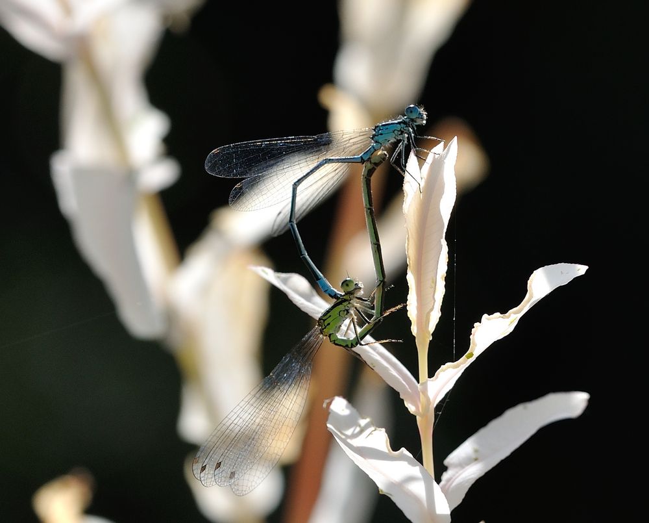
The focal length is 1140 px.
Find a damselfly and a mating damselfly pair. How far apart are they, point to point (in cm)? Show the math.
Damselfly: at (308, 169), depth ≈ 13.6 cm
Mating damselfly pair: at (339, 323), depth ≈ 11.7 cm
Difference across the image ≈ 1.8 cm
Depth difference = 13.6 - 11.7 = 1.9 cm
Distance = sqrt(difference across the image^2 + depth difference^2) = sqrt(1.8^2 + 1.9^2) = 2.6 cm
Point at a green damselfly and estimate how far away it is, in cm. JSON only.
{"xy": [278, 400], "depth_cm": 12.8}
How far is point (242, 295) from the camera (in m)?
0.113
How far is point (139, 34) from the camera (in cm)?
11.2
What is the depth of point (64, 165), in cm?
10.8
